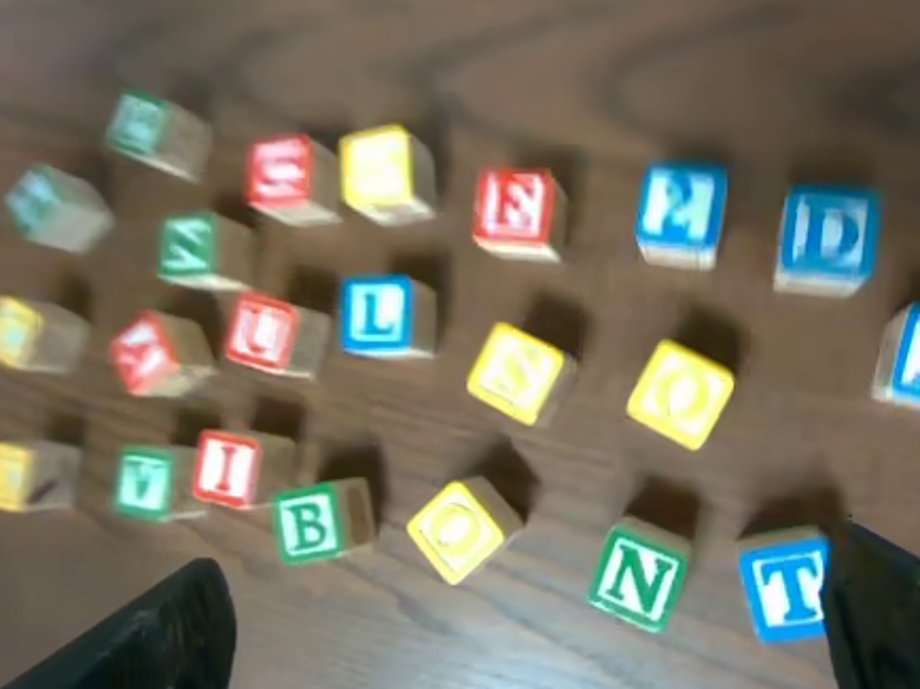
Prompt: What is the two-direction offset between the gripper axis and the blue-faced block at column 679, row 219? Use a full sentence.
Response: Getting the TCP in line with the blue-faced block at column 679, row 219 takes 63 mm to the right and 11 mm up.

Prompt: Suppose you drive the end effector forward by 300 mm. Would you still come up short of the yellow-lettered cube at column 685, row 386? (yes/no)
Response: No.

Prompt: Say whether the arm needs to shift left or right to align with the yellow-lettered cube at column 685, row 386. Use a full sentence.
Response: Relative to the end effector, the yellow-lettered cube at column 685, row 386 falls on the right.

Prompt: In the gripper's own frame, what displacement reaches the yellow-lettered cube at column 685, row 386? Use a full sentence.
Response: Move the gripper 64 mm to the right, 42 mm down and 148 mm forward.

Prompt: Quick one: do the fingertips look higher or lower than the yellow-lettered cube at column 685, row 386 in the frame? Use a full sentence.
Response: In the frame, the fingertips appear lower than the yellow-lettered cube at column 685, row 386.

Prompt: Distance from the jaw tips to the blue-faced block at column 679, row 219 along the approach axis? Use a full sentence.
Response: Counting only the direction the gripper points, the blue-faced block at column 679, row 219 is ahead of the jaw tips by 180 mm.

